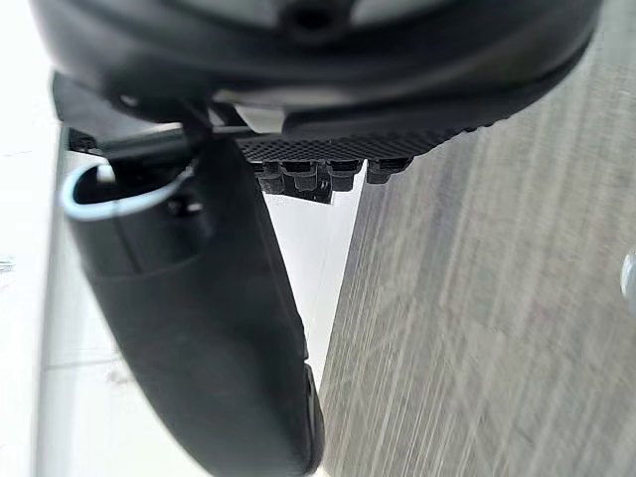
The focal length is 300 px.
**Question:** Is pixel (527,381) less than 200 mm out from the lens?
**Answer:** No

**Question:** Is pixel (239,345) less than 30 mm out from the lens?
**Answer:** No

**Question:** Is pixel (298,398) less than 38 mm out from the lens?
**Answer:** No

